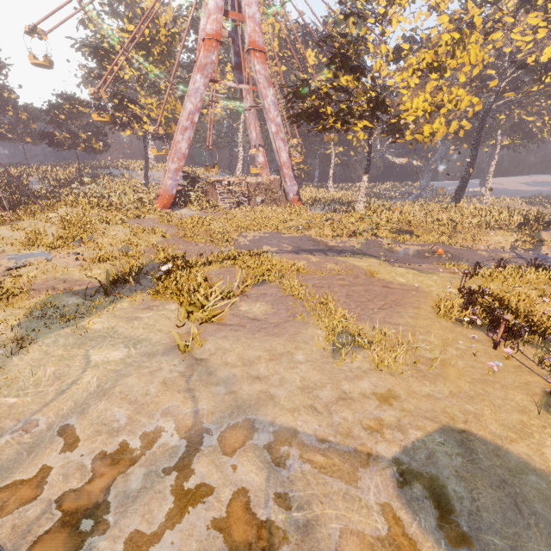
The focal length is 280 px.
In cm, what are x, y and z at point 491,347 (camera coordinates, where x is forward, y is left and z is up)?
(703, -550, -183)

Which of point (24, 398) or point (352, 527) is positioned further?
point (24, 398)

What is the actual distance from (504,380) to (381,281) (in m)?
5.66

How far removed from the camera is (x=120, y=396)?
4.86 metres

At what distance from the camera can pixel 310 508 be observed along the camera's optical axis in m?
3.45

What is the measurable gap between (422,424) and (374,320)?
12.1 feet

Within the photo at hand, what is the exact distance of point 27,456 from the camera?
388cm

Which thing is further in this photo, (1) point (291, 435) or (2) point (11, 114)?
(2) point (11, 114)

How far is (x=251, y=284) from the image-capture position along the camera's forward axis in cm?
927

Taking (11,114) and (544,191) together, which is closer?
(11,114)

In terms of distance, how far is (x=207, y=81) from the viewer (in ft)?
85.0

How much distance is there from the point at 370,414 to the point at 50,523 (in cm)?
463

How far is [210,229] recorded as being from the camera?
62.0ft

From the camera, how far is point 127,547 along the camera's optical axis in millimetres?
3031

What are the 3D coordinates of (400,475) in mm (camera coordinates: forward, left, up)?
(3896, -1772, -2831)

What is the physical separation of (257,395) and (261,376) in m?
0.53

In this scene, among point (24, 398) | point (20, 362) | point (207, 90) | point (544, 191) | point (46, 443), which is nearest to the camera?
point (46, 443)

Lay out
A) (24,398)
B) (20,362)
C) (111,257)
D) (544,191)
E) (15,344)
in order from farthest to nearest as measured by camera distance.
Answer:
(544,191) → (111,257) → (15,344) → (20,362) → (24,398)

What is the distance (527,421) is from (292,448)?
431 centimetres

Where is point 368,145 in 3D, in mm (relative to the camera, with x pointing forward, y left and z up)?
(23938, -8042, 11333)

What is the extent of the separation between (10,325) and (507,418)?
426 inches

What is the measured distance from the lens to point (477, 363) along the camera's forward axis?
6.39 meters

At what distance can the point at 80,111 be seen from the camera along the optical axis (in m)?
39.2
